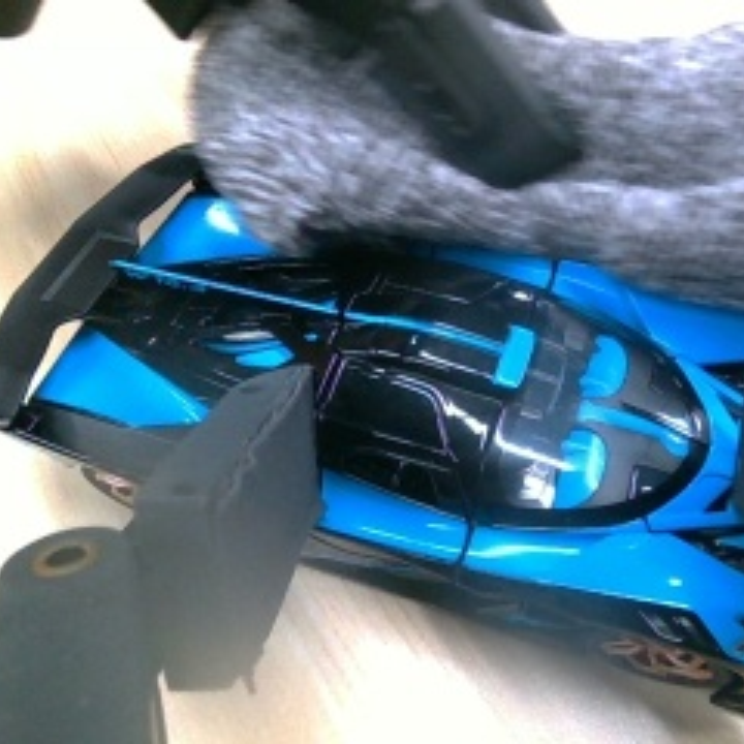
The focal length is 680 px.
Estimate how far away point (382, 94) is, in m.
0.121
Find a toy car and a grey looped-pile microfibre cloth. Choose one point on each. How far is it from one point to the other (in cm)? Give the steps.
Toy car: pixel (534, 389), depth ~ 10.4 cm
Grey looped-pile microfibre cloth: pixel (720, 199), depth ~ 11.3 cm
Offset across the image ~ 4.5 cm
Depth offset = 11.3 - 10.4 = 0.9 cm
Straight-line distance = sqrt(offset across the image**2 + depth offset**2) = sqrt(4.5**2 + 0.9**2) = 4.6 cm
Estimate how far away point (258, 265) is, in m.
0.125
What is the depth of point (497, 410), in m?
0.101
